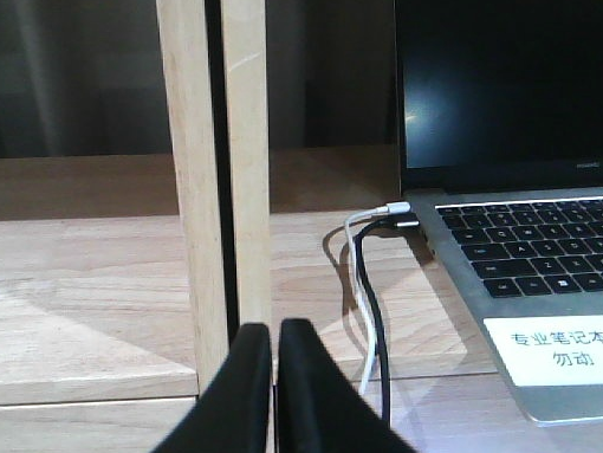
measured depth of the spot at pixel [473, 296] (cm): 36.3
nearer item, the spot at pixel [456, 276] vs the spot at pixel [530, 162]: spot at pixel [456, 276]
depth of the spot at pixel [479, 82] (cm): 47.2
farther target (the spot at pixel [116, 448], the spot at pixel [571, 20]): spot at pixel [571, 20]
the spot at pixel [239, 305] depth estimate (cm): 30.4
